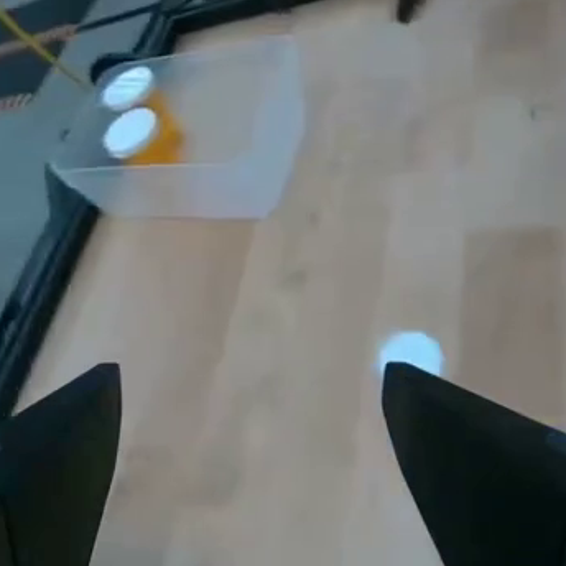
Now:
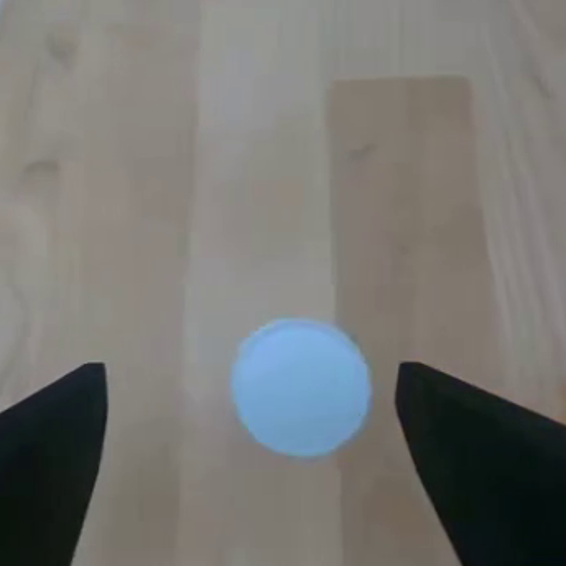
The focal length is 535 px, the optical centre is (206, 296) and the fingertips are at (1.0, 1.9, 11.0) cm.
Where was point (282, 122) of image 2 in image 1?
[435, 256]
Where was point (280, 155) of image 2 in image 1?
[432, 274]
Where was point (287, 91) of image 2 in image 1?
[440, 238]
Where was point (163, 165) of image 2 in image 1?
[362, 278]
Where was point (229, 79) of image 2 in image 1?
[406, 231]
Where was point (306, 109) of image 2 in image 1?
[451, 248]
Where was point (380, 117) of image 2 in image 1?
[498, 254]
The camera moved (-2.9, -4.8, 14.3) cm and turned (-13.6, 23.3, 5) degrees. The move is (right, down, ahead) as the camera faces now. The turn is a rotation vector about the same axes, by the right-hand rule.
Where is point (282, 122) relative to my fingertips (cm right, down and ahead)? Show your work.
Match in image 1: (435, 256)
Lens distortion: small
With the camera's turn undone = (435, 256) rotated by (13.6, -23.3, -5) degrees = (200, 121)
Disparity in x = 200 - 282 = -82 px
Pixels from centre = 200 - 206 = -6 px
Depth = (focal length * move right - pixels from centre * move ahead) / disparity = (535 * (-2.9) - (-6) * 14.3) / (-82) = (-1551.5 - (-85.8)) / (-82) = -1465.7 / (-82) = 17.9 cm
Right of the camera = (x - centre x) * depth / focal length = (282 - 206) * 17.9 / 535 = 2.5 cm
Down from the camera = (y - centre y) * depth / focal length = (122 - 296) * 17.9 / 535 = -5.8 cm
Offset = (right, down, depth) - fingertips = (2.5, -5.8, 17.9) - (1.0, 1.9, 11.0) = (1.5, -7.7, 6.9) cm
Between the fingers? no
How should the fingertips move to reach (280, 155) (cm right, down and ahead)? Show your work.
Match in image 1: (432, 274)
Lens distortion: small
With the camera's turn undone = (432, 274) rotated by (13.6, -23.3, -5) degrees = (198, 139)
Disparity in x = 198 - 280 = -82 px
Pixels from centre = 198 - 206 = -8 px
Depth = (focal length * move right - pixels from centre * move ahead) / disparity = (535 * (-2.9) - (-8) * 14.3) / (-82) = (-1551.5 - (-114.4)) / (-82) = -1437.1 / (-82) = 17.5 cm
Right of the camera = (x - centre x) * depth / focal length = (280 - 206) * 17.5 / 535 = 2.4 cm
Down from the camera = (y - centre y) * depth / focal length = (155 - 296) * 17.5 / 535 = -4.6 cm
Offset = (right, down, depth) - fingertips = (2.4, -4.6, 17.5) - (1.0, 1.9, 11.0) = (1.4, -6.5, 6.5) cm
Between the fingers? no
